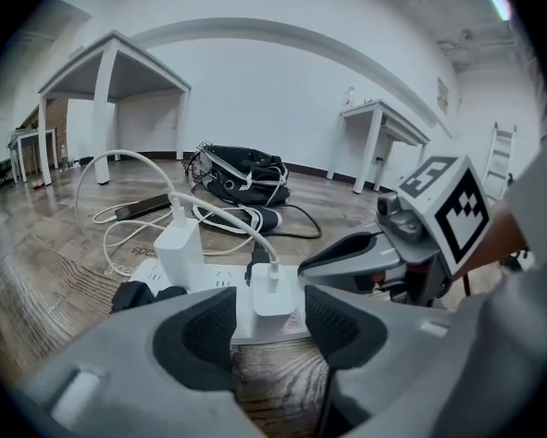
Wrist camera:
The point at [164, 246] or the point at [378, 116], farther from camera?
The point at [378, 116]

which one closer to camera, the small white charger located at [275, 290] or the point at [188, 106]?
The small white charger located at [275, 290]

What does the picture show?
A fisheye view of a gripper around a white charger on a power strip on a wood-look floor, with cables, a dark bag, another gripper and white tables nearby.

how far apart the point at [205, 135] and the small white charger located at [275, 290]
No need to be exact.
156 centimetres

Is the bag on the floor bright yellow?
No, the bag is black or dark grey.

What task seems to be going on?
A gripper seems to be plugging in or unplugging a white charger at a power strip.

